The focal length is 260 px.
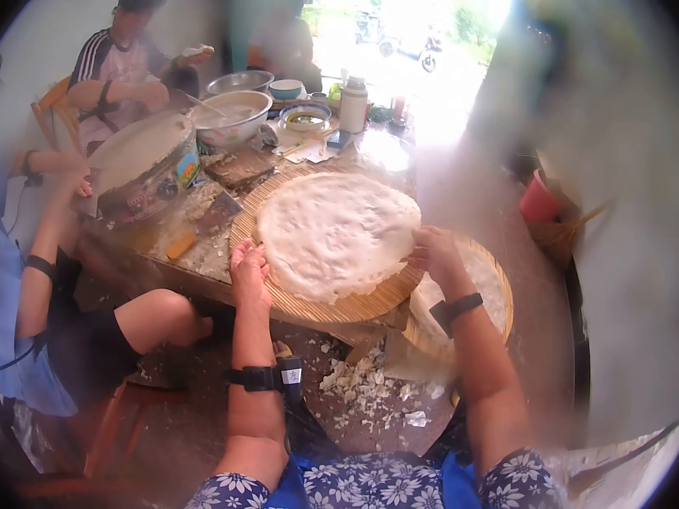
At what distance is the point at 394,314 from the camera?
46.6cm

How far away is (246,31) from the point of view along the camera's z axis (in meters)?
1.12

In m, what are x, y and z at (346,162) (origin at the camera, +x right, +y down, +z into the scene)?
(0.020, -0.261, 0.708)

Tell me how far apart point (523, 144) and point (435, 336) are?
1.83 meters

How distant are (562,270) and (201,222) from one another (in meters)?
1.77

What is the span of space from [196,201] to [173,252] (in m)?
0.16

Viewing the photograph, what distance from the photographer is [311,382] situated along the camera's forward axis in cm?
79.2

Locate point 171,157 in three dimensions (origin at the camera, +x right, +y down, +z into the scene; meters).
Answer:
(-0.375, -0.218, 0.465)

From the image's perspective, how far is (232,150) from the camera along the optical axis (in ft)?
2.24

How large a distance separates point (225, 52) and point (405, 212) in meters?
2.00

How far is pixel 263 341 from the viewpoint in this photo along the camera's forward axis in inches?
14.00

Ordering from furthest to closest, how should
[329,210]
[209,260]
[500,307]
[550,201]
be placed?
1. [550,201]
2. [500,307]
3. [329,210]
4. [209,260]

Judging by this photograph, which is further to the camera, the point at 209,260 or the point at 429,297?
the point at 429,297

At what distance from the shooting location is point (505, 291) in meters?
0.71

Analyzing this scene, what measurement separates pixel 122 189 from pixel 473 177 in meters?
1.91

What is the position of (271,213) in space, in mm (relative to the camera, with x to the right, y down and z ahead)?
(-148, -91, 551)

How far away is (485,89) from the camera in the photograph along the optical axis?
1.60 metres

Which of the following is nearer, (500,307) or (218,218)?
(218,218)

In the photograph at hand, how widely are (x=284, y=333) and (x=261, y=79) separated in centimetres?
102.5

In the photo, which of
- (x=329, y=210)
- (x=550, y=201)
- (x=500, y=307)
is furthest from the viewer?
(x=550, y=201)

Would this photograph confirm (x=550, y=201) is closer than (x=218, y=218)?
No

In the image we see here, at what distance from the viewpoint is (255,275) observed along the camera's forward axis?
0.36 metres

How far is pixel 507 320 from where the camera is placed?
2.177ft
